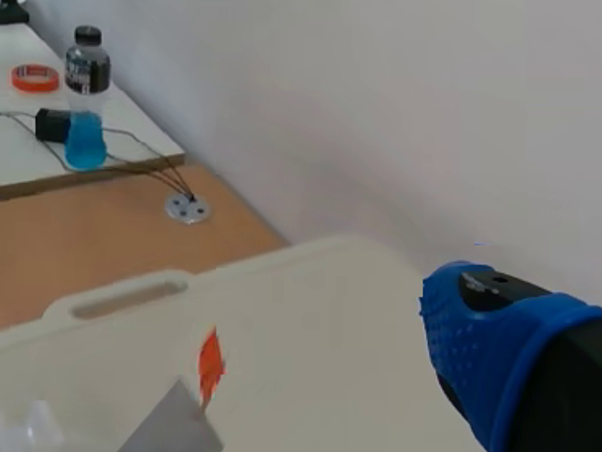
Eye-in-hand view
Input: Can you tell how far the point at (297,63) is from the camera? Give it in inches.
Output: 35.1
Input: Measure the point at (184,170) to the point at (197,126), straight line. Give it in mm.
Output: 83
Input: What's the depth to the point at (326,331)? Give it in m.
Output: 0.527
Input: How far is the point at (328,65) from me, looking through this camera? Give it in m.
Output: 0.848
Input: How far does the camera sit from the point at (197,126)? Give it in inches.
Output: 44.2
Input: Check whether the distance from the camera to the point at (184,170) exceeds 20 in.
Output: yes
